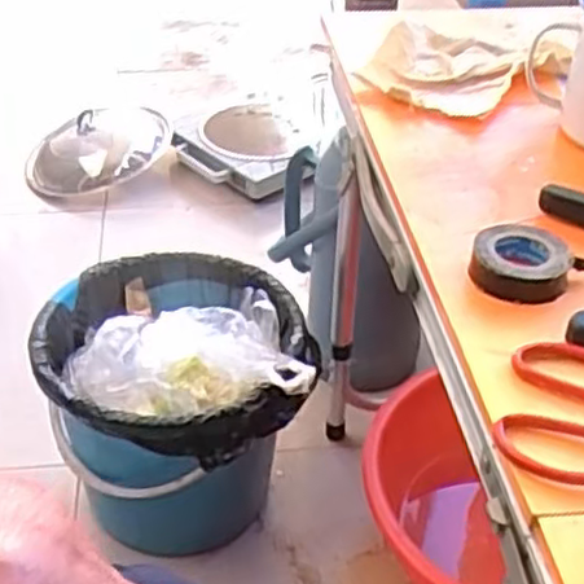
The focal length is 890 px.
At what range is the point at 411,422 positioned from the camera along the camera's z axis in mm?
1017

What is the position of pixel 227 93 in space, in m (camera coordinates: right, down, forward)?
(-0.130, -0.398, 1.777)

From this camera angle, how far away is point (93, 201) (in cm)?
158.0

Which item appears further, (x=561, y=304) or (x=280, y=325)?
(x=280, y=325)

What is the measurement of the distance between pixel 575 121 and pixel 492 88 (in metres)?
0.079

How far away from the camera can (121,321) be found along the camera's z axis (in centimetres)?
94.3

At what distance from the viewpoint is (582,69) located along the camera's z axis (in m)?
0.618

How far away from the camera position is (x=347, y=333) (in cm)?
102.3

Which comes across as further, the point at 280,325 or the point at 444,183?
the point at 280,325

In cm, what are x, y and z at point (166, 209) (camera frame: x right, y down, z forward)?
(-22.4, -14.8, 157.0)

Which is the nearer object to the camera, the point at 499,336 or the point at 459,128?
the point at 499,336

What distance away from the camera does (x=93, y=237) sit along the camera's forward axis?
1.624m

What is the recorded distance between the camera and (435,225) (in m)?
0.550

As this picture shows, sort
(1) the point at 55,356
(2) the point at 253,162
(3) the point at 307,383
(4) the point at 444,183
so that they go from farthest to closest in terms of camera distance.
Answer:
(2) the point at 253,162 → (1) the point at 55,356 → (3) the point at 307,383 → (4) the point at 444,183

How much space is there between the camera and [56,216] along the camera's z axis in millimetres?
1601

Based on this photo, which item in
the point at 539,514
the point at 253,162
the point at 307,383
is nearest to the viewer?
the point at 539,514

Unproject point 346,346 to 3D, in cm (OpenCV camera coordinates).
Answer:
(6.3, 6.3, 103.2)

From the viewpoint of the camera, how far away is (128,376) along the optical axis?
870 millimetres

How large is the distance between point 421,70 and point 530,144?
11.1 cm

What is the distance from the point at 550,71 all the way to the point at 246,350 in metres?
0.378

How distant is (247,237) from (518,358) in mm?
1102

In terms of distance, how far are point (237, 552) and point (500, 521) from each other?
2.109ft

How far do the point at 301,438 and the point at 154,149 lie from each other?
27.43 inches
